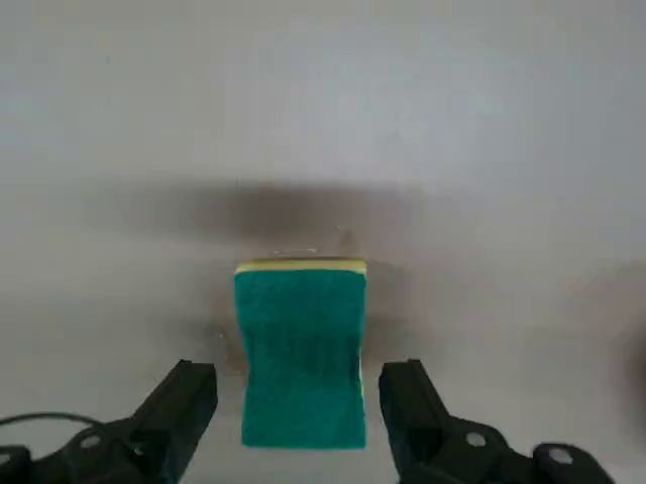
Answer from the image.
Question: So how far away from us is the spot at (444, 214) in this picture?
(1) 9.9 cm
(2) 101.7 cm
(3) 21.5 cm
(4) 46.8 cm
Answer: (3)

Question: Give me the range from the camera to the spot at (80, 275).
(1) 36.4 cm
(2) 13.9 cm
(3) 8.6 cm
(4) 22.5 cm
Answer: (4)

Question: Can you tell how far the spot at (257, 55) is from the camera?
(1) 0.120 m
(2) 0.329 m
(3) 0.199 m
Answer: (3)

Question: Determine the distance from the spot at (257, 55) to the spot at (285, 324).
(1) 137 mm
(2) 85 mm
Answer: (1)

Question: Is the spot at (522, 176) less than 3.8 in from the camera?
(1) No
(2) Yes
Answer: (1)

